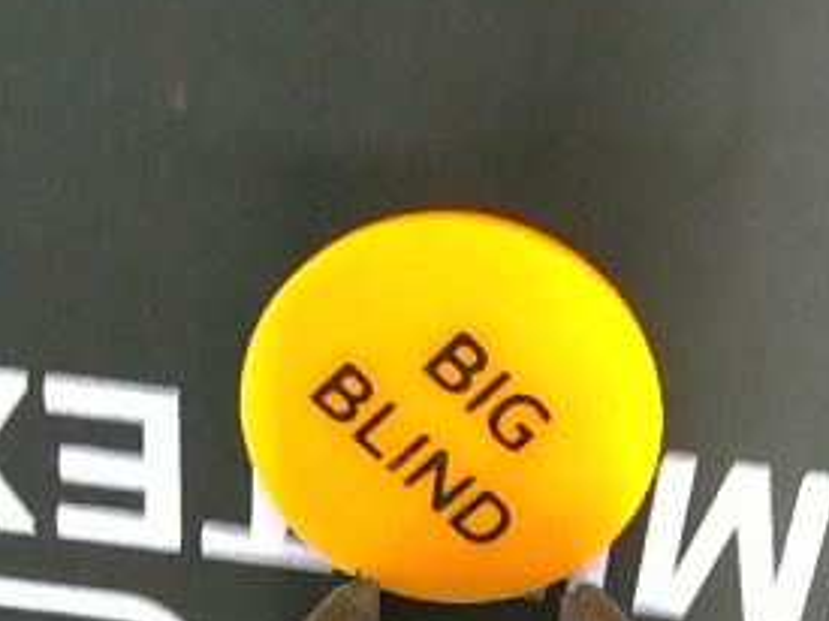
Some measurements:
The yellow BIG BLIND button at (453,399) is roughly 4.5 centimeters across.
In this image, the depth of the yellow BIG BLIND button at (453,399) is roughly 12.4 centimeters.
